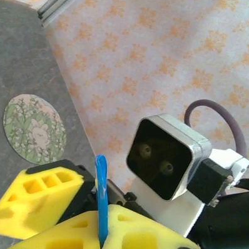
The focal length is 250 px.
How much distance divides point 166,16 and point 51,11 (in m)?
0.371

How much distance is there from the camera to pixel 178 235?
7.0 cm

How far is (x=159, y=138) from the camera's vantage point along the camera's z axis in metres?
0.148

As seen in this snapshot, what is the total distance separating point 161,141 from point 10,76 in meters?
0.524

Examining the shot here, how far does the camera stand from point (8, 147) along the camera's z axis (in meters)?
0.493

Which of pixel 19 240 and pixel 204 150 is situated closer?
pixel 204 150

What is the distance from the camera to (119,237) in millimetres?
69

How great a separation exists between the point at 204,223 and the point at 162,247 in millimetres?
160

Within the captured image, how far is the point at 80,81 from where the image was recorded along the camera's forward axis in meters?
0.795

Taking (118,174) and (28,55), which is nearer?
(28,55)

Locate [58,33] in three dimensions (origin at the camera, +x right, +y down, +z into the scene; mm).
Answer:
(-219, -301, 801)

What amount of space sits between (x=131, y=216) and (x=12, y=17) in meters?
0.714

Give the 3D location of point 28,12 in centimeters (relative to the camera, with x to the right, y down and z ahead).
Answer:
(-28.3, -33.2, 70.6)

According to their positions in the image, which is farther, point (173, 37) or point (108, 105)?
point (108, 105)

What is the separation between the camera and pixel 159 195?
0.155 meters

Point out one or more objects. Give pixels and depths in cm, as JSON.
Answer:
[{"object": "round flowered mat", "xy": [34, 129], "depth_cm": 56.6}]

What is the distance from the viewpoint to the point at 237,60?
1.946 feet

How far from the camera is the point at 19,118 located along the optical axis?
54.2 cm
